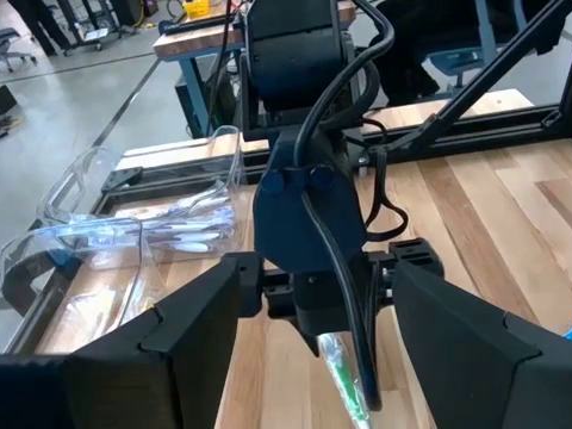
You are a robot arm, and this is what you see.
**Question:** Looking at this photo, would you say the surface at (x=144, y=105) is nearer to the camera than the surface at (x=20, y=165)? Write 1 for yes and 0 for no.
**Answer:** 0

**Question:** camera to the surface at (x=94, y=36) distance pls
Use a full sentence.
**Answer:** As far as I can tell, the surface at (x=94, y=36) is 203.2 inches from the camera.

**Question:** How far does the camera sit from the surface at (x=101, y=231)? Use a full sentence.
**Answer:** Measured from the camera, the surface at (x=101, y=231) is 19.0 inches away.

